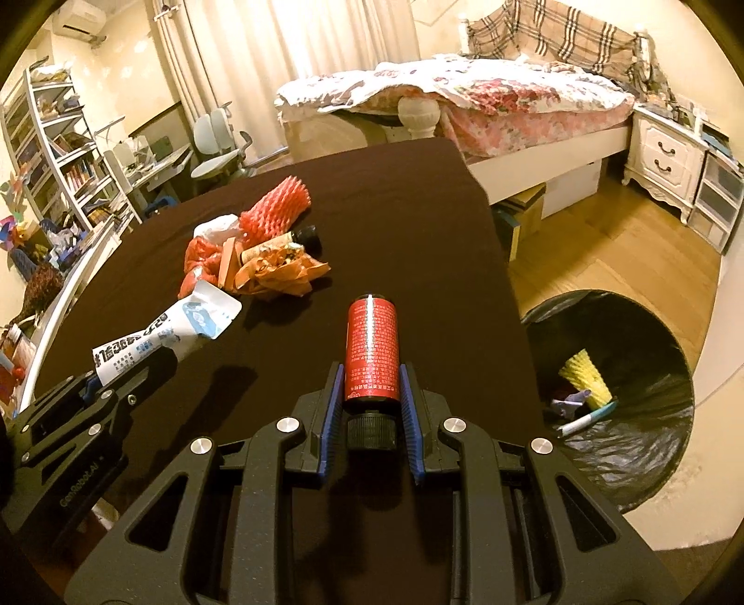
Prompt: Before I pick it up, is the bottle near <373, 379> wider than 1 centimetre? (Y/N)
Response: Y

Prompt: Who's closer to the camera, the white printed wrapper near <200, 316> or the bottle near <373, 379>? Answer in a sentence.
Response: When the white printed wrapper near <200, 316> and the bottle near <373, 379> are compared by distance to the camera, the closer is the bottle.

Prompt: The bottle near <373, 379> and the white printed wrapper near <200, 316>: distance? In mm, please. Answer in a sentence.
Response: The Euclidean distance from the bottle near <373, 379> to the white printed wrapper near <200, 316> measures 109 millimetres.

